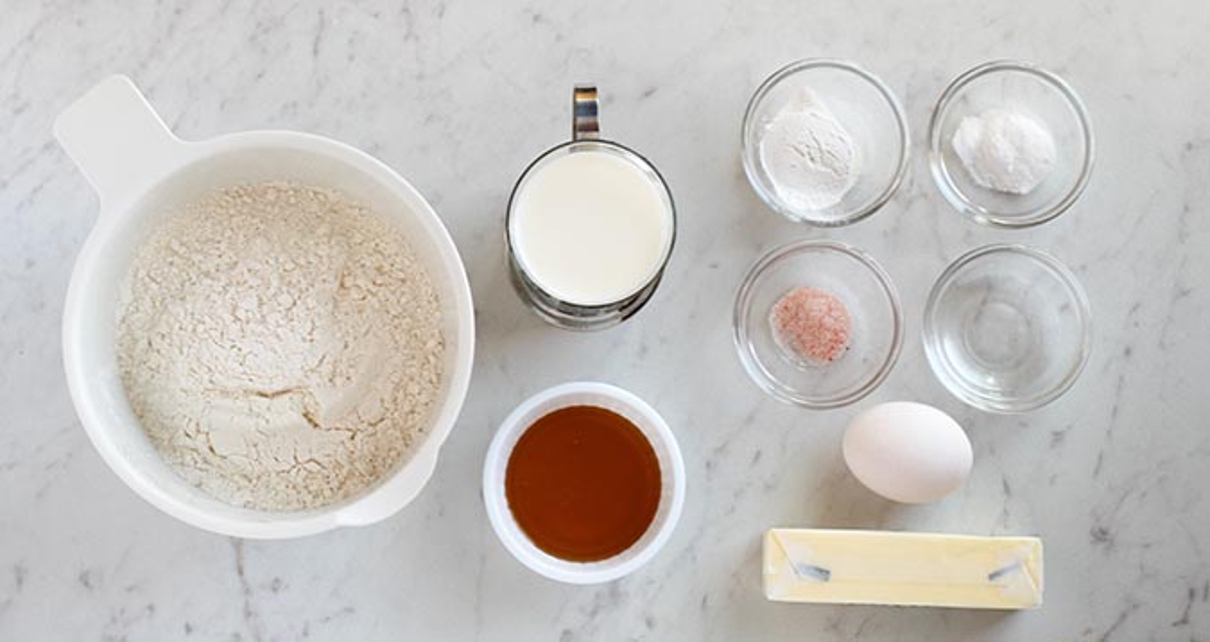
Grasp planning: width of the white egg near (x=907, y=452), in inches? Approx. 1.7 inches
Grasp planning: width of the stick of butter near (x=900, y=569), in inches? Approx. 1.2 inches
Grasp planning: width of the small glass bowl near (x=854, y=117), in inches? Approx. 3.0 inches
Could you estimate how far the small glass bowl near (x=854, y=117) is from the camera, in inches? Approx. 33.5 inches
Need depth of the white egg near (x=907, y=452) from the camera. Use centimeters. Approx. 81.0 centimeters
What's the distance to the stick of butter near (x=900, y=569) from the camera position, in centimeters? Approx. 82.0 centimeters
